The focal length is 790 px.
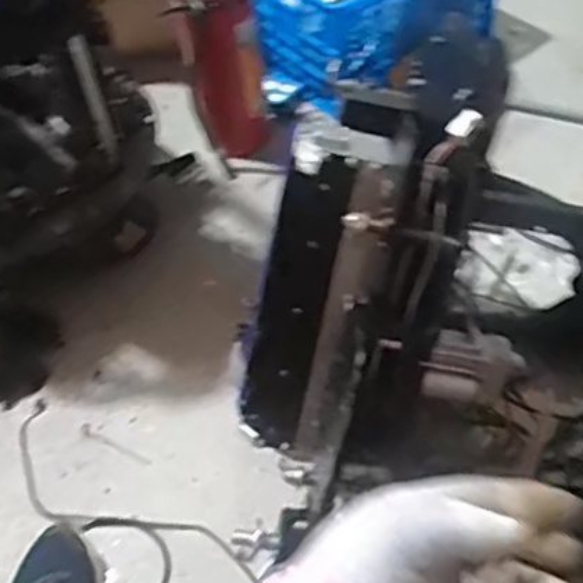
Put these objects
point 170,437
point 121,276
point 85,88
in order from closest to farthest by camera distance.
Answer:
1. point 170,437
2. point 85,88
3. point 121,276

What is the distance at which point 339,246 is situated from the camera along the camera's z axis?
758 millimetres

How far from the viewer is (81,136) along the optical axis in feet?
4.513

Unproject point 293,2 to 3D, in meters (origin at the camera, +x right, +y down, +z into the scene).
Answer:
(0.003, -0.597, 1.579)

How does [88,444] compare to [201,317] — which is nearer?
[88,444]

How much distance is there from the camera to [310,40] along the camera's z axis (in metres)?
1.622

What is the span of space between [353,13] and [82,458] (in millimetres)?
978

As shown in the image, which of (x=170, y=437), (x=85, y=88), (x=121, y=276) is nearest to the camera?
(x=170, y=437)

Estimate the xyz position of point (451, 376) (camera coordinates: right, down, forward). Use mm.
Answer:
(159, 83, 788)

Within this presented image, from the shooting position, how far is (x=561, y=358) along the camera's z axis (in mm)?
1127

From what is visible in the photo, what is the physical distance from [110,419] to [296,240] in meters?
0.530

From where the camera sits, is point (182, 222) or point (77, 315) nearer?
point (77, 315)

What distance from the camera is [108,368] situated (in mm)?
1227

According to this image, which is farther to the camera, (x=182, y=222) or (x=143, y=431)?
(x=182, y=222)

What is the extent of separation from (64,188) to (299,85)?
2.068 ft

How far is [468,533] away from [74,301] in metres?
1.067

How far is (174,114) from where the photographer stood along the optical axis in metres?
1.842

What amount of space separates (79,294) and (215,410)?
33.2 centimetres

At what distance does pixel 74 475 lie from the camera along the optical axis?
3.670 feet

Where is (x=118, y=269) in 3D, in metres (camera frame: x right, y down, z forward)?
(-0.299, -0.041, 1.402)

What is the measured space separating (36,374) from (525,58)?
3.990 ft

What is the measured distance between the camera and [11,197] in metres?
1.275

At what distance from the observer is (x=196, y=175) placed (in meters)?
1.486
